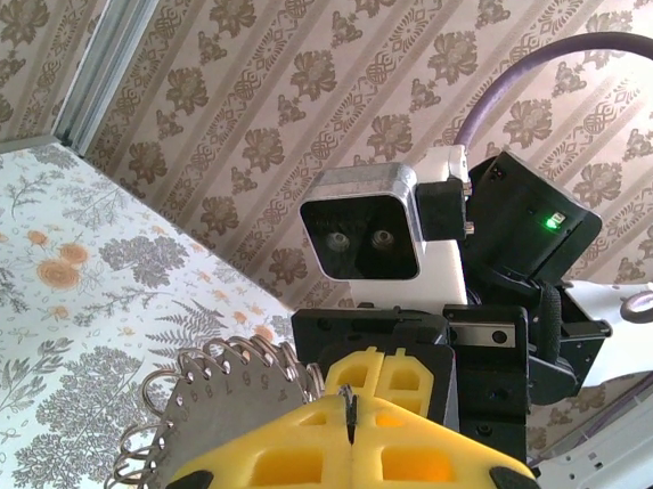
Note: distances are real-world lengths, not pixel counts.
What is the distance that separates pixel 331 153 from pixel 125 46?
0.334m

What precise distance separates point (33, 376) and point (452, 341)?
1.199ft

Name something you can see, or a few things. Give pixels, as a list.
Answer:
- keyring (220, 399)

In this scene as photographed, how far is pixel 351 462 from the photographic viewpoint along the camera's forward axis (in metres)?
0.065

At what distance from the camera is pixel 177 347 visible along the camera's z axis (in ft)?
1.637

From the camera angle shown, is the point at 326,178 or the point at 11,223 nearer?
the point at 326,178

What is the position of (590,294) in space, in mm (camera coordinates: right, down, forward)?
(188, 36, 306)

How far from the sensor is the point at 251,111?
0.674m

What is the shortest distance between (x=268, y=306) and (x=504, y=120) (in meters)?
0.436

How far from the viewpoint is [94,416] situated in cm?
38.2

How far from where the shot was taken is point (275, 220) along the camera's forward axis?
0.731m

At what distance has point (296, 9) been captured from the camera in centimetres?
61.5

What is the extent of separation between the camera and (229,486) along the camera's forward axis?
6.0cm

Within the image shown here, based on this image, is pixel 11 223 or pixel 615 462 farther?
pixel 11 223

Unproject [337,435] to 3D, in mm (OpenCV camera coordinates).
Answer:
(2, 32, 72)

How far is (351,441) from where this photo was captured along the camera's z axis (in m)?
0.070

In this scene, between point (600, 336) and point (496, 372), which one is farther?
point (600, 336)

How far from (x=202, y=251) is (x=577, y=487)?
553mm
